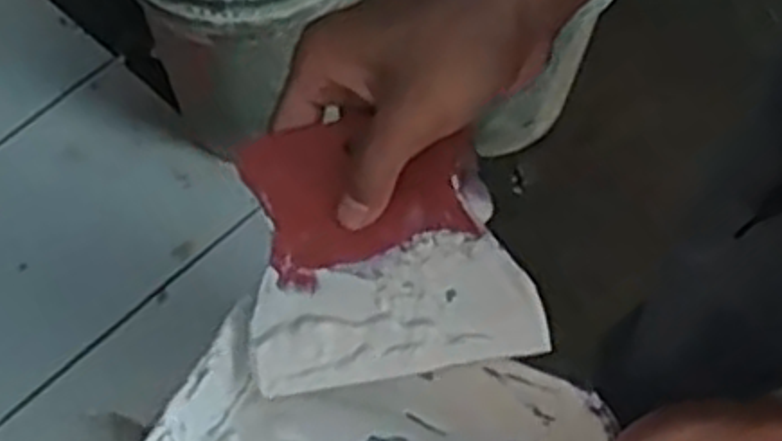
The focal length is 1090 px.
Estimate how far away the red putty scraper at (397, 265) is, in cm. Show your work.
Endpoints: (250, 322), (548, 322)
Physical span ≈ 12.1 cm
Apparent span = 548 - 250 = 298 px
Distance from the camera = focal length · physical span / apparent span = 1090 · 12.1 / 298 = 44.3 cm
